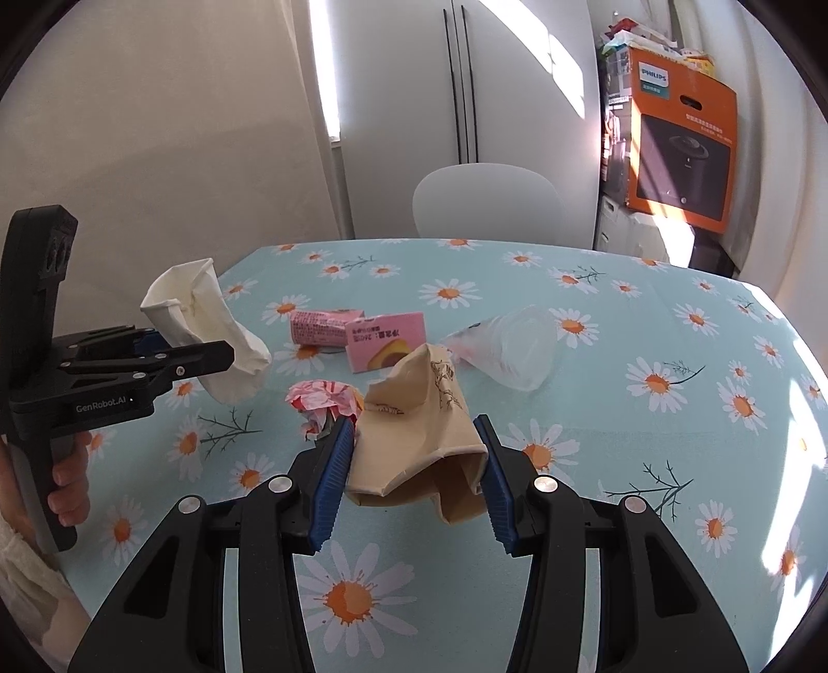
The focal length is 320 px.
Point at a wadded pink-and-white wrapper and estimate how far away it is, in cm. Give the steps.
Position in the image: (324, 396)
Edges: (299, 412), (353, 386)
Size in pixels = sqrt((353 - 299)**2 + (412 - 386)**2) = 60 px
True size ~ 3.4 cm
Distance from the camera = focal length * true size / size in pixels = 320 * 3.4 / 60 = 18.1 cm
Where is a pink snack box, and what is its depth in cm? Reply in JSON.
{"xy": [385, 347], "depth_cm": 24.3}
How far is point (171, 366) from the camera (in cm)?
13.1
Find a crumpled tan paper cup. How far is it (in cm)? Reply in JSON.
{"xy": [419, 444], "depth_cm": 10.9}
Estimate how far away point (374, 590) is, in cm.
12.2
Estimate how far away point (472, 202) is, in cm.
75.6
